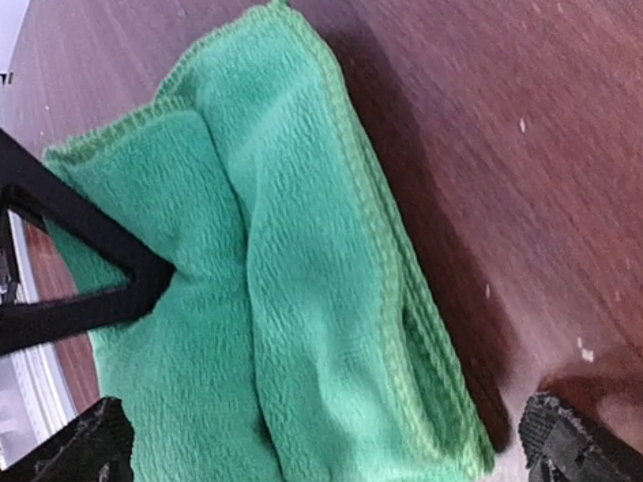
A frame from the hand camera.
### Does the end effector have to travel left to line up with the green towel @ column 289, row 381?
yep

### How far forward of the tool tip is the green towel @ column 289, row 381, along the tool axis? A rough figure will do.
Close to 2 cm.

